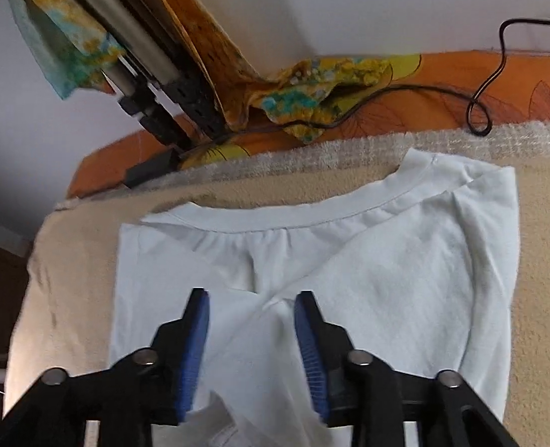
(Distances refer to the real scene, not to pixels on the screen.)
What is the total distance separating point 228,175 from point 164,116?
3.44 inches

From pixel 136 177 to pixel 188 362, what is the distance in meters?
0.246

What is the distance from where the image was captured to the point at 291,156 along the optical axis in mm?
209

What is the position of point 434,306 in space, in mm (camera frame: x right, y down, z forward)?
(73, 37, 123)

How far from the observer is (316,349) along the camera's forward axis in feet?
0.285

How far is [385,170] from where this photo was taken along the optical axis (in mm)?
171

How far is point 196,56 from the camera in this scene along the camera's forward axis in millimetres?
185

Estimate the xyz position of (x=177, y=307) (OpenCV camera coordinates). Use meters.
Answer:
(-0.061, 0.053, 0.181)

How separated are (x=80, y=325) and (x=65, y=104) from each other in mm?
268

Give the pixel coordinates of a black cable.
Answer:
(497, 69)

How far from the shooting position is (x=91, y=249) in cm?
27.1

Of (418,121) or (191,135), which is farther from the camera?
(191,135)

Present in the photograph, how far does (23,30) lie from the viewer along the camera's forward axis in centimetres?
11.9

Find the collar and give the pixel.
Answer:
[312,217]

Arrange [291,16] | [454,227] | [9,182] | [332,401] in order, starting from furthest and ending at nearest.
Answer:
[9,182] > [291,16] > [454,227] > [332,401]

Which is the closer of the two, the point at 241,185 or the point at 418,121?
the point at 418,121

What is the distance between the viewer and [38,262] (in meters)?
0.330

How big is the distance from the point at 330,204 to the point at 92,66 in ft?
0.612

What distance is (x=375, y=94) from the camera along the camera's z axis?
200 millimetres
